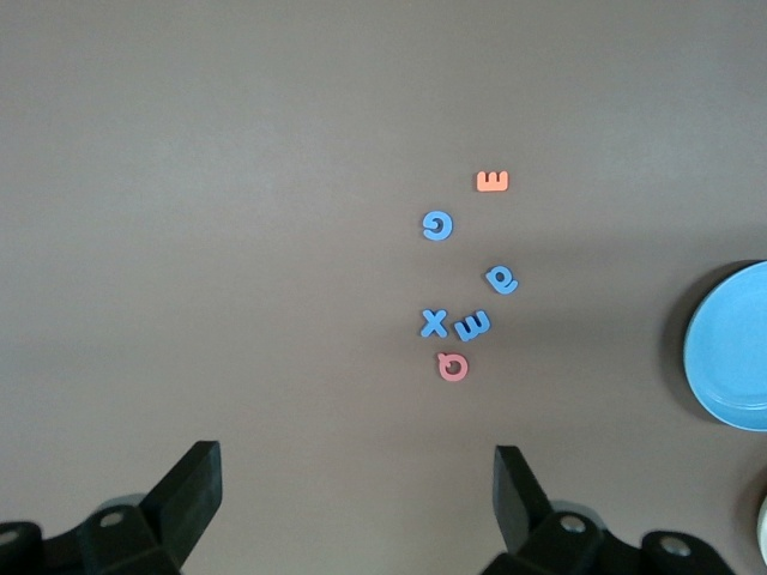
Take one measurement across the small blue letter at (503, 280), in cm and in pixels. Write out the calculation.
Actual size ≈ 3.5 cm
Endpoints: (491, 268), (513, 290)
Size in the image = √((513 − 491)² + (290 − 268)²) = 31 px
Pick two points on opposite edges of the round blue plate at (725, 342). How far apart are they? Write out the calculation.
Actual size ≈ 16.3 cm
Endpoints: (725, 280), (725, 422)
Size in the image = 422 − 280 = 142 px
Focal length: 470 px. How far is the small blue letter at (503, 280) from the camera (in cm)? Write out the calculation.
Distance from the camera = focal length × actual size / size in the image = 470 × 3.5 / 31 = 53.1 cm
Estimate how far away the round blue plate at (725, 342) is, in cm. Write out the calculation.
Distance from the camera = focal length × actual size / size in the image = 470 × 16.3 / 142 = 54.0 cm
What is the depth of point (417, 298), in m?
0.530
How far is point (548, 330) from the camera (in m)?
0.534
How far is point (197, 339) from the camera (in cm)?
54.3
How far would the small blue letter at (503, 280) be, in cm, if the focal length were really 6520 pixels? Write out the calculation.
Distance from the camera = focal length × actual size / size in the image = 6520 × 3.5 / 31 = 736.1 cm
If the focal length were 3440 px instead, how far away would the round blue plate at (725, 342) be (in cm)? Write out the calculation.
Distance from the camera = focal length × actual size / size in the image = 3440 × 16.3 / 142 = 394.9 cm
